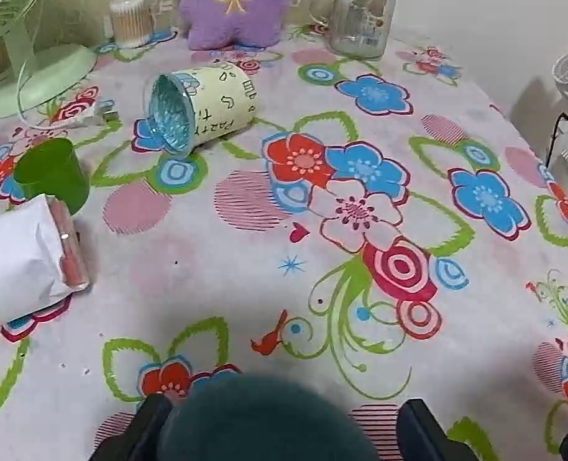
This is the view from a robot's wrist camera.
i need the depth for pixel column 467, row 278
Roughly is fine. The camera is 24cm from pixel column 467, row 278.
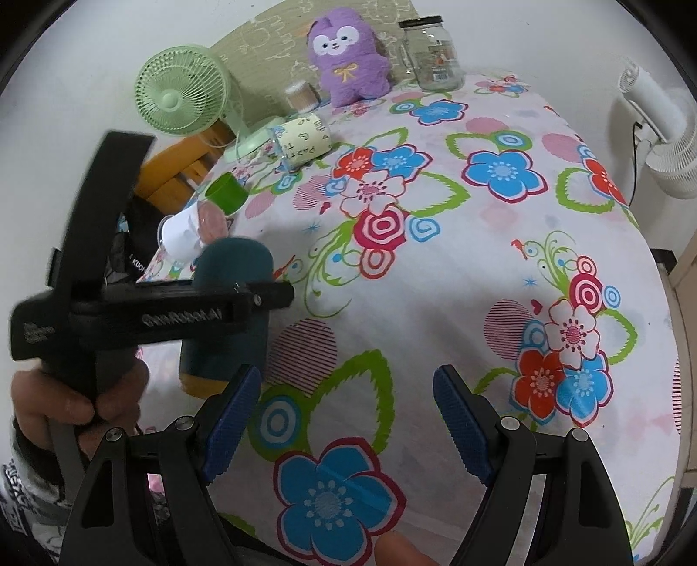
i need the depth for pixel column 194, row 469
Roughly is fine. The camera is 5cm from pixel column 194, row 469.
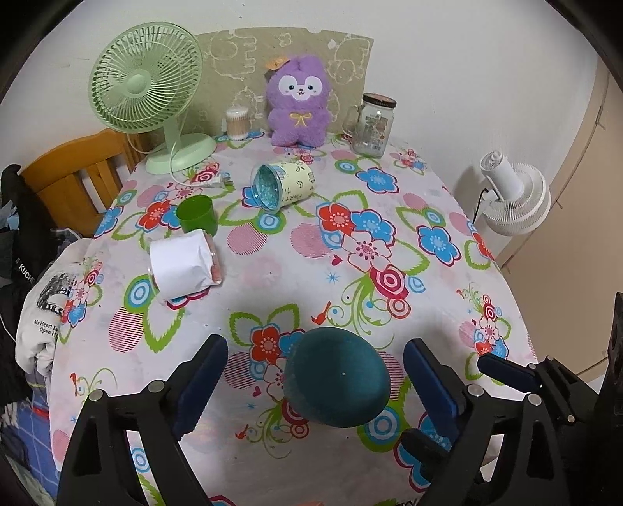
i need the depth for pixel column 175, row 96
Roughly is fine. The camera is 27cm from pixel column 175, row 96.
